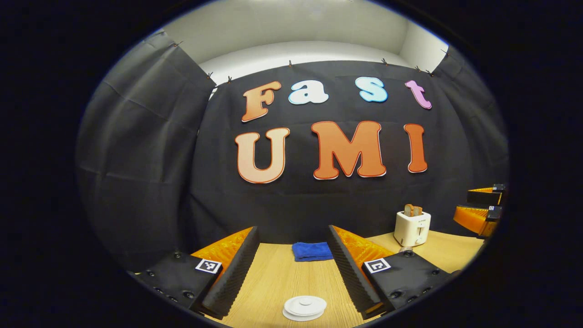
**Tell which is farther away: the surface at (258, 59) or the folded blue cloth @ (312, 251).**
surface at (258, 59)

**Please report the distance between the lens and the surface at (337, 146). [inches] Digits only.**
27.7

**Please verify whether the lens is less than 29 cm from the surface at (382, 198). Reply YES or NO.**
NO

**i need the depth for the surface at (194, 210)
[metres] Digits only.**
0.759

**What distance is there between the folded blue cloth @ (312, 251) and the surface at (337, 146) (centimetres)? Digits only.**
58.1

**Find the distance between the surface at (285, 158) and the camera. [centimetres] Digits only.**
74.6

